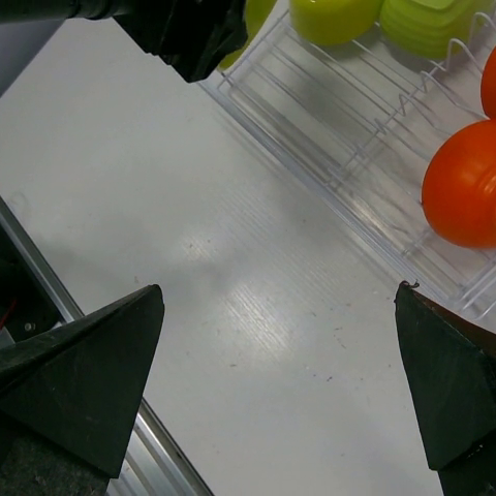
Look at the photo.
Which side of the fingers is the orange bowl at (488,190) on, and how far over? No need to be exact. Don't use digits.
right: fifteen centimetres

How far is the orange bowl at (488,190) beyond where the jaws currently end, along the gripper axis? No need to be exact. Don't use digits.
fourteen centimetres

